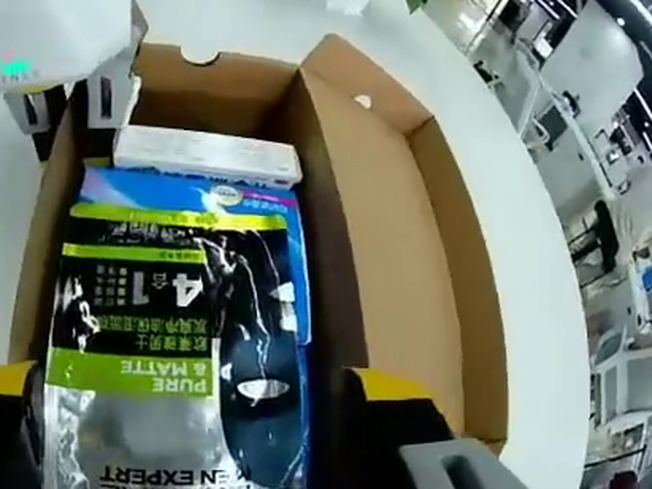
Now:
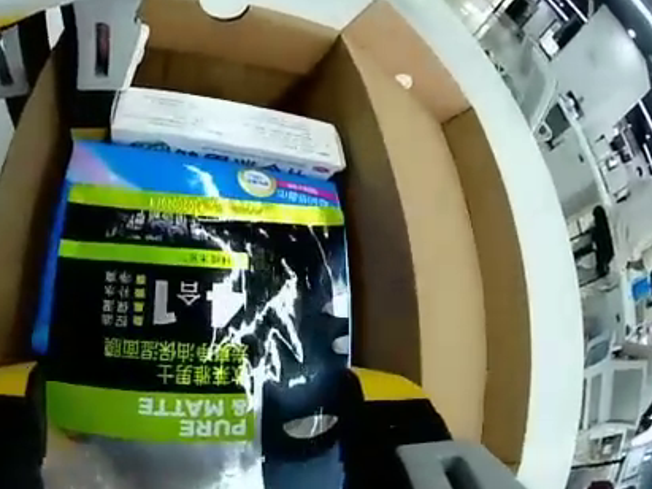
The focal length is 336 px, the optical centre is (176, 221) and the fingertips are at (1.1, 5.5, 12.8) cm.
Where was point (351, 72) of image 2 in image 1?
[306, 99]
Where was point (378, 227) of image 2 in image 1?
[330, 227]
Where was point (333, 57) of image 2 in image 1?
[295, 87]
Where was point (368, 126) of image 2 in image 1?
[319, 144]
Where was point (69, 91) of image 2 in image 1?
[81, 129]
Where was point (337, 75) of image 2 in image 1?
[298, 101]
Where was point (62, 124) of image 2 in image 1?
[77, 155]
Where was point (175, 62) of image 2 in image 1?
[164, 100]
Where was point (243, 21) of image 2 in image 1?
[216, 65]
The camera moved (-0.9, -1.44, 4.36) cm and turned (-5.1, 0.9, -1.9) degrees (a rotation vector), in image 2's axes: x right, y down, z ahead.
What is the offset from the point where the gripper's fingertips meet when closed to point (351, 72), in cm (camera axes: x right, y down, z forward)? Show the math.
In image 1: (306, 99)
Lens distortion: too large to triangulate
Depth by eye ≈ 15.6 cm
Right of the camera ≈ 9.8 cm
Down from the camera ≈ -8.4 cm
From the fingertips = (right, down, depth) − fingertips = (9.8, -8.4, 15.6) − (1.1, 5.5, 12.8) = (8.7, -13.9, 2.8) cm
If I closed now, would that point be between the fingertips? no
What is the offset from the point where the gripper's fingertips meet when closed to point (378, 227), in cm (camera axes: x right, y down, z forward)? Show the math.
In image 1: (330, 227)
Lens distortion: too large to triangulate
Depth by eye ≈ 13.3 cm
Right of the camera ≈ 9.2 cm
Down from the camera ≈ 0.3 cm
From the fingertips = (right, down, depth) − fingertips = (9.2, 0.3, 13.3) − (1.1, 5.5, 12.8) = (8.1, -5.2, 0.5) cm
If I closed now, would that point be between the fingertips? no
